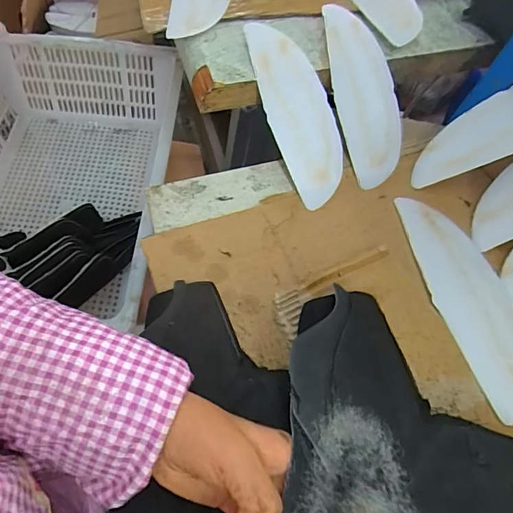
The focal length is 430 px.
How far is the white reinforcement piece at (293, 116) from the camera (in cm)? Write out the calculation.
Edge pixels: (256, 21), (323, 206)
True span ~ 21.7 cm
Span in the image = sqrt((323 - 256)**2 + (206 - 21)**2) = 197 px
Depth = focal length * true span / span in the image = 430 * 21.7 / 197 = 47.4 cm
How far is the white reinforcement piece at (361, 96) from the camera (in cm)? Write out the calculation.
Edge pixels: (336, 5), (377, 187)
True span ~ 21.3 cm
Span in the image = sqrt((377 - 336)**2 + (187 - 5)**2) = 187 px
Depth = focal length * true span / span in the image = 430 * 21.3 / 187 = 49.0 cm
